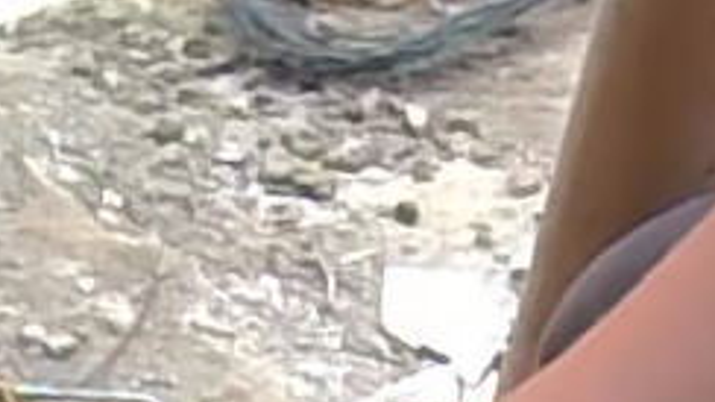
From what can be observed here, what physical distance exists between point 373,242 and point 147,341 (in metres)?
0.261

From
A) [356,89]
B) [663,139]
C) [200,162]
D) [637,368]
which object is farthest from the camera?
[356,89]

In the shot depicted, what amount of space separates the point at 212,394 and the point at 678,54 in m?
0.501

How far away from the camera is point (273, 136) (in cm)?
122.8

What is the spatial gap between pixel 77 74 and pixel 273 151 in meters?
0.161

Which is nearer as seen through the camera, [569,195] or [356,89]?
[569,195]

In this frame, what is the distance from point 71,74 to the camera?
1249 millimetres

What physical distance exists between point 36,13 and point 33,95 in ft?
0.512

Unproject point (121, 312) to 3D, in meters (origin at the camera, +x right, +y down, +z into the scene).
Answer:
(-0.128, 0.061, 0.922)

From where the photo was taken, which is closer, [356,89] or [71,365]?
[71,365]

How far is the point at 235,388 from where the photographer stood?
892 mm

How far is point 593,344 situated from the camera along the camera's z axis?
0.317m

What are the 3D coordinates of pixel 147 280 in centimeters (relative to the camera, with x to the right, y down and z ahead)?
(-11.7, 4.4, 94.8)

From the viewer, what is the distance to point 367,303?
1.082 meters

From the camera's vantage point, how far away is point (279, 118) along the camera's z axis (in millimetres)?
1252

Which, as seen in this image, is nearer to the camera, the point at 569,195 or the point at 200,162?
the point at 569,195

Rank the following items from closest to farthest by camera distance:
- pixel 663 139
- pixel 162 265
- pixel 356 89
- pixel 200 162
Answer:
pixel 663 139 < pixel 162 265 < pixel 200 162 < pixel 356 89

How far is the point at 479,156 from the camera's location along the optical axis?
4.146 ft

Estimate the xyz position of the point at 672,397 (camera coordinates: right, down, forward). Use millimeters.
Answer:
(56, 35, 309)

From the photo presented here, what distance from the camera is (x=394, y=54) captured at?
1343mm

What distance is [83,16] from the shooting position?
1.352m

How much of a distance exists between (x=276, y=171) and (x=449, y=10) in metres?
0.282

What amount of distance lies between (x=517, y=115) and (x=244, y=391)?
0.474m
